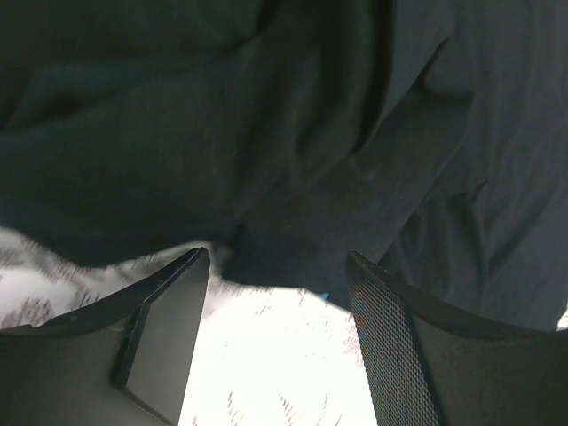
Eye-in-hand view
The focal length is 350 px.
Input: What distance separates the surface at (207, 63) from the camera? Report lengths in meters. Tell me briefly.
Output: The z-distance from the camera to the surface at (207, 63) is 0.109 meters.
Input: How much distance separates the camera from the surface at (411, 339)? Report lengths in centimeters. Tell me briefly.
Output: Along the camera's viewing axis, the surface at (411, 339) is 8.0 centimeters out.
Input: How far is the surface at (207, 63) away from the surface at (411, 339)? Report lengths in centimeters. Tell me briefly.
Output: From the surface at (207, 63) to the surface at (411, 339) it is 9.7 centimeters.
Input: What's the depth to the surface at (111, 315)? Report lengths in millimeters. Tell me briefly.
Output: Along the camera's viewing axis, the surface at (111, 315) is 78 millimeters out.
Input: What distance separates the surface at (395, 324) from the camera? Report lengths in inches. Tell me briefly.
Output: From where the picture was taken, the surface at (395, 324) is about 3.5 inches away.
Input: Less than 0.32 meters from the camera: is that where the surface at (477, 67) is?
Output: Yes
